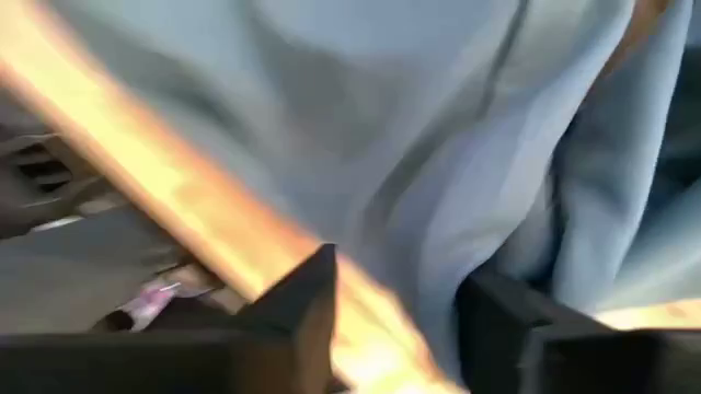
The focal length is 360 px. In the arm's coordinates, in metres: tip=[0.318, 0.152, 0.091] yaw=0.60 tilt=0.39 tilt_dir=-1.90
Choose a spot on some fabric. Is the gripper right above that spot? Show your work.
Fabric: at (383, 109)
Spot straight below the gripper: (434, 135)
Offset right in the image: about -0.027 m
Offset up in the image: about 0.012 m
Image right, in the arm's axes = (cos(yaw), sin(yaw)) = (cos(0.60), sin(0.60)) = (0.825, 0.565)
Image up, in the arm's axes = (-sin(yaw), cos(yaw)) = (-0.565, 0.825)
Move = offset right * image right + offset up * image up = -0.027 * (0.825, 0.565) + 0.012 * (-0.565, 0.825) = (-0.029, -0.005) m
Goal = tip + move = (0.318, 0.152) + (-0.029, -0.005) = (0.289, 0.147) m
Distance to move = sqrt((-0.029)^2 + (-0.005)^2) = 0.029 m
Lined up (within 0.02 m)? 0.029 >= 0.02, so no
